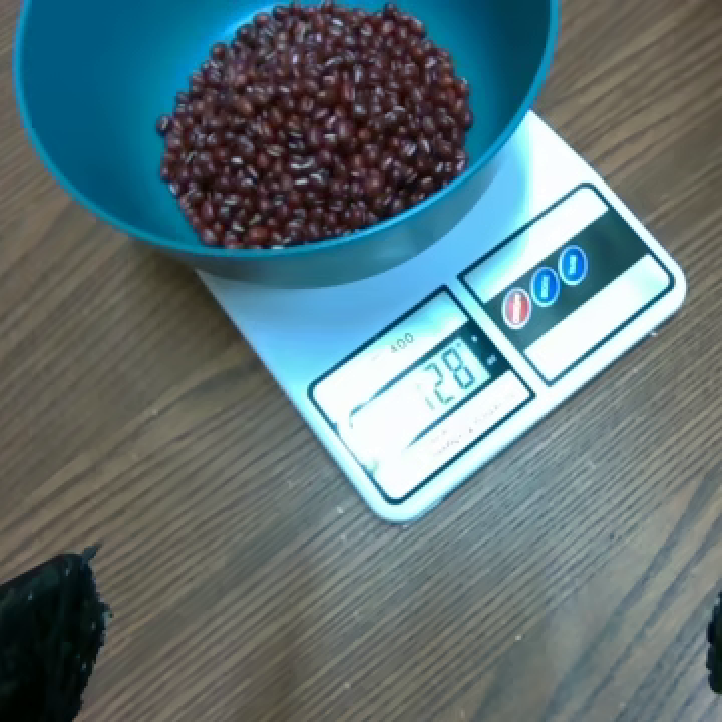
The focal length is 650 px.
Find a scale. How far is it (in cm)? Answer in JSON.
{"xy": [424, 357], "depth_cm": 24.8}
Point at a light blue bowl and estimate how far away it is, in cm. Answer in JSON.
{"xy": [111, 53], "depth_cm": 23.3}
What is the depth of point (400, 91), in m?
0.245
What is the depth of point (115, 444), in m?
0.264
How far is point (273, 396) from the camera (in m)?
0.267
